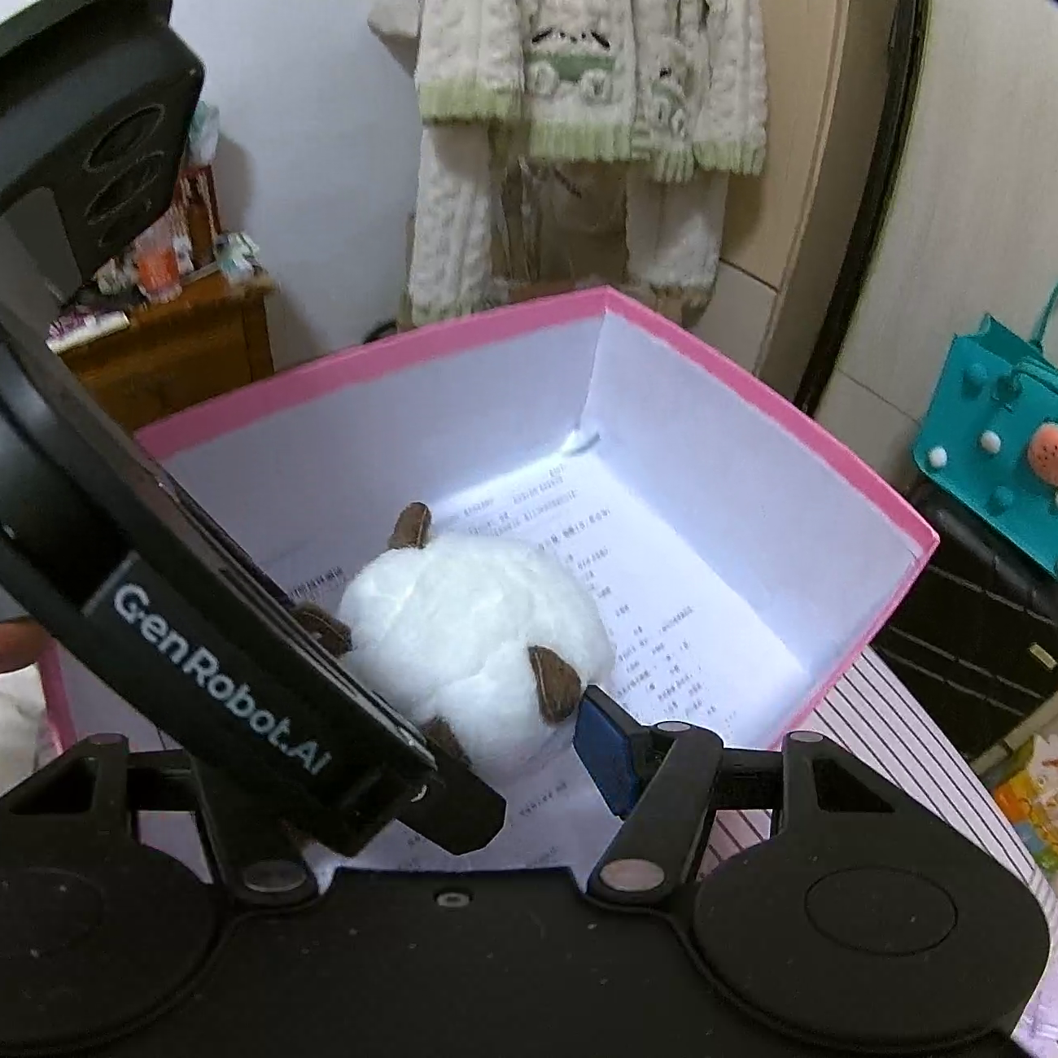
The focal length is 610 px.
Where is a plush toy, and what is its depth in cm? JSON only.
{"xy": [478, 627], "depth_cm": 13.9}
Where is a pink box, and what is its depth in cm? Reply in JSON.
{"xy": [766, 399], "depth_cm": 22.7}
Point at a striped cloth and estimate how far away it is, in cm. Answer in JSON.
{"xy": [933, 758], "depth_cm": 22.6}
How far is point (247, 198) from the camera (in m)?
1.04
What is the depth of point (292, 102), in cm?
93.1
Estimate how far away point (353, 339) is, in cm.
143.7
